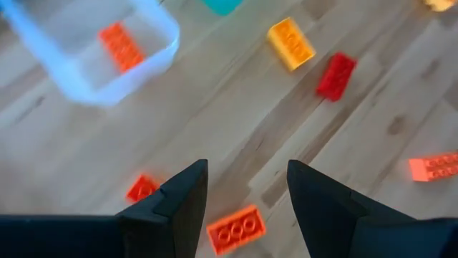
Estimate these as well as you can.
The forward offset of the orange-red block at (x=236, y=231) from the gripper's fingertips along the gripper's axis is 11.9 centimetres.
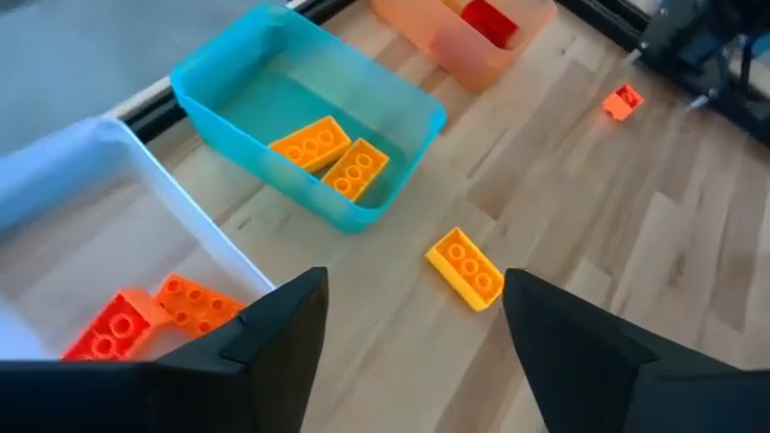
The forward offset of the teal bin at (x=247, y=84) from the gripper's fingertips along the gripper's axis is 28.9 centimetres.
